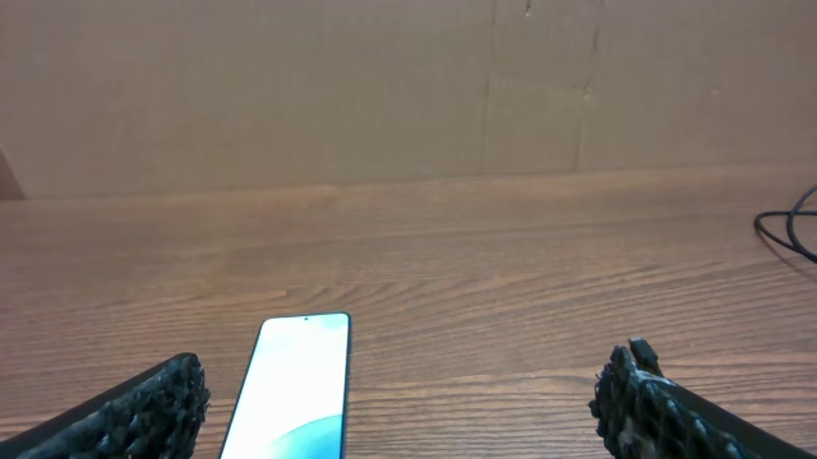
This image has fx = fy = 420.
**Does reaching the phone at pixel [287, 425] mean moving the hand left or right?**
left

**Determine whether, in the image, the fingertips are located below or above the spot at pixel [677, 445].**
above

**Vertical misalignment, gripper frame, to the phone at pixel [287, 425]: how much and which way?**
down: 161 mm

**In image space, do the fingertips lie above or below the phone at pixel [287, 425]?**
above

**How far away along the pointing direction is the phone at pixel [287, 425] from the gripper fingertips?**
around 115 mm

